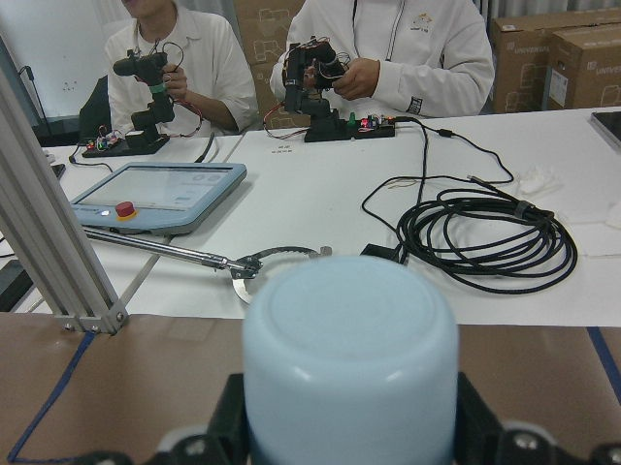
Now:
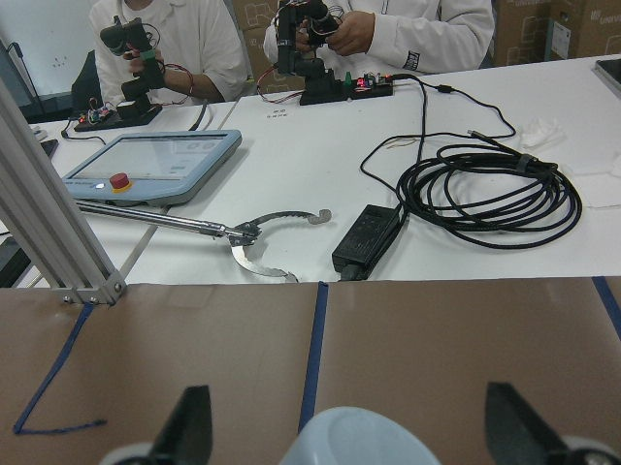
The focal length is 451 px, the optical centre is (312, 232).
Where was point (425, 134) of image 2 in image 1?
[426, 176]
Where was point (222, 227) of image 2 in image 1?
[224, 259]
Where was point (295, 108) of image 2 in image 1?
[300, 145]
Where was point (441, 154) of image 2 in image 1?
[441, 197]
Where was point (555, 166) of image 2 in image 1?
[552, 214]
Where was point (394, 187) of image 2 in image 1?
[394, 227]
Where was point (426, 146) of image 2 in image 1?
[426, 188]
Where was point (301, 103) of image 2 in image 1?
[306, 140]
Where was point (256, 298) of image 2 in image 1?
hidden
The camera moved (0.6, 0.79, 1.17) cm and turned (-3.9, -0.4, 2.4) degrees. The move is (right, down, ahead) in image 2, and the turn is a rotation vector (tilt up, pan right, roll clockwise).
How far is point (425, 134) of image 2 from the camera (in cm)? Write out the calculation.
Match in image 1: (426, 176)
Lens distortion: small
Without the rotation = (426, 176) rotated by (3.9, 0.4, -2.4) degrees = (428, 140)
Disparity in y = 140 - 134 = 6 px, too small to triangulate
Depth by eye ≈ 77.8 cm
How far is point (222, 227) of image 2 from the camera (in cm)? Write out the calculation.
Match in image 1: (224, 259)
Lens distortion: small
Without the rotation = (224, 259) rotated by (3.9, 0.4, -2.4) degrees = (228, 232)
Disparity in x = 228 - 222 = 6 px, too small to triangulate
Depth by eye ≈ 61.9 cm
